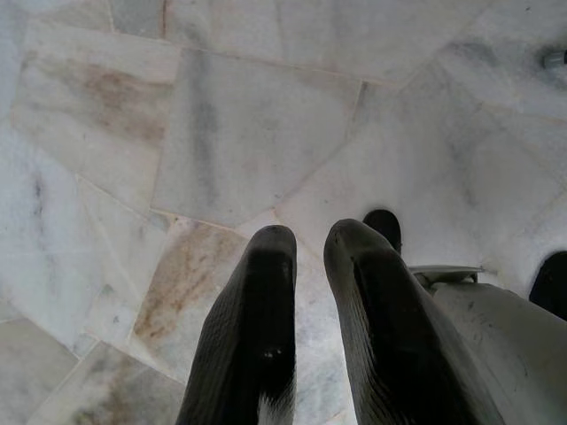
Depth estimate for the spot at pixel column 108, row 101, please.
The depth is 27.9 in.
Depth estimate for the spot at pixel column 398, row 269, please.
The depth is 2.8 in.
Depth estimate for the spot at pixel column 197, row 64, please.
The depth is 26.7 in.
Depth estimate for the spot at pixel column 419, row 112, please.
The depth is 24.8 in.
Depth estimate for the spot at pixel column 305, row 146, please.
The depth is 25.9 in.
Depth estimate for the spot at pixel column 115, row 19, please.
The depth is 27.6 in.
